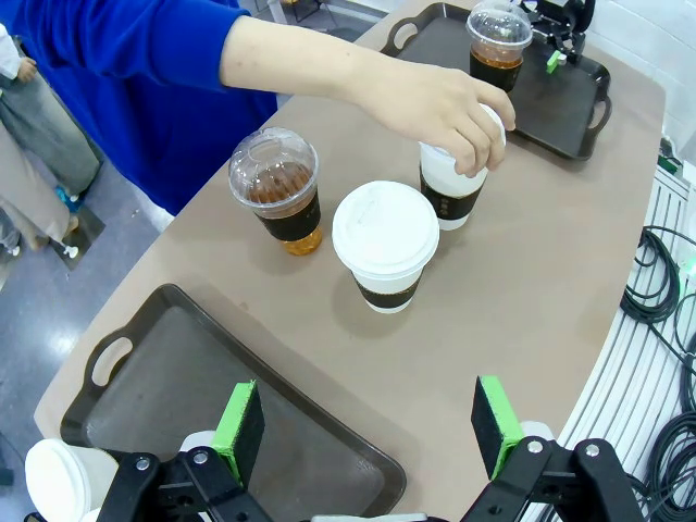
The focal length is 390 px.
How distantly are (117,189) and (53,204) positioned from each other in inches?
13.93

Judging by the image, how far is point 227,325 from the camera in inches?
18.79

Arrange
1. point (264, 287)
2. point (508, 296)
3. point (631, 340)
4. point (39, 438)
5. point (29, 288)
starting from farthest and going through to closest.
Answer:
point (29, 288), point (39, 438), point (631, 340), point (264, 287), point (508, 296)

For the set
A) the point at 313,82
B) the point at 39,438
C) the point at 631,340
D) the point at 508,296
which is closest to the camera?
the point at 313,82

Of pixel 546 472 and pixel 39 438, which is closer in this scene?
pixel 546 472

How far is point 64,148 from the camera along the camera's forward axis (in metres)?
1.452

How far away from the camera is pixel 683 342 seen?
517 millimetres

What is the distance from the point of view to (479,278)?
1.529 ft

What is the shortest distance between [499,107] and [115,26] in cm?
40.3

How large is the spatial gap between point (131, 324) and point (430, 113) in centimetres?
43.4

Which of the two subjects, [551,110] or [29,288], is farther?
[29,288]

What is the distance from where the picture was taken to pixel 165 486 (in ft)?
0.277

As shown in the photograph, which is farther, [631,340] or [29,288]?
[29,288]

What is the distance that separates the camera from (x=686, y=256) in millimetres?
574

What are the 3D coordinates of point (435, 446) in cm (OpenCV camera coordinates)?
(9.7, 19.7, 39.6)

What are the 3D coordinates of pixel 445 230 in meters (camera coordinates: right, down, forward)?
(0.126, -0.047, 0.495)

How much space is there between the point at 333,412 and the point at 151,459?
0.355 metres

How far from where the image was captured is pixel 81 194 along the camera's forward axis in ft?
5.695

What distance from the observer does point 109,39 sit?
309 mm

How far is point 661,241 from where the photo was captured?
0.587m

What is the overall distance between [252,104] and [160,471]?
65.7cm

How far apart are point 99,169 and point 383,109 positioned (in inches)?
80.51

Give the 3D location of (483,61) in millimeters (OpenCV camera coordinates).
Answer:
(190, -288, 478)
